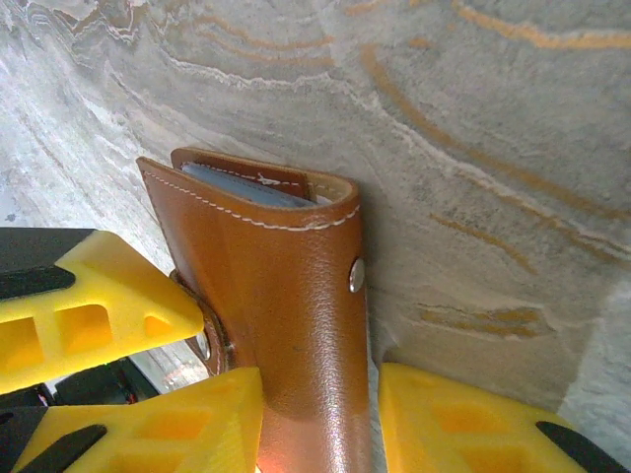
distance from the flat tan-brown leather card holder at (286, 286) to the spot at pixel (272, 199)? Tell me briefly.
Answer:
Best guess: 20 mm.
Which is nearer to us in this shot, the spot at pixel (17, 321) or the spot at pixel (578, 343)? Tell me briefly.
Answer:
The spot at pixel (578, 343) is nearer the lens.
how far between the spot at pixel (86, 447) and the spot at pixel (399, 385)
Tell me briefly.
Answer:
56 mm
How far from the spot at pixel (17, 321) is the spot at pixel (256, 250)? Tell me briefly.
Answer:
Estimated: 59 mm.
What distance is the spot at pixel (256, 250) from the camera at? Tell me briefly.
Answer:
That's 71 mm.
Is the spot at pixel (86, 447) or the spot at pixel (81, 291) the nearer one? Tell me briefly.
Answer:
I'd say the spot at pixel (86, 447).
